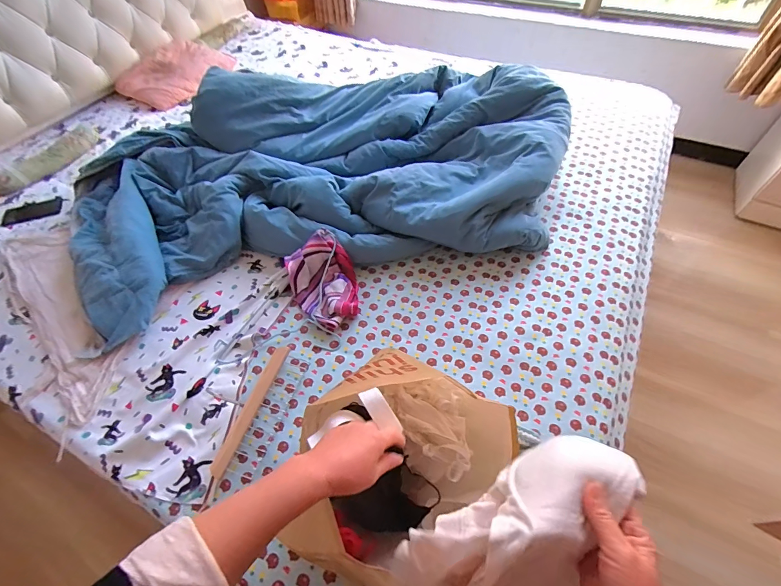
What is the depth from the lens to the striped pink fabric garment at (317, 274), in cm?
89.8
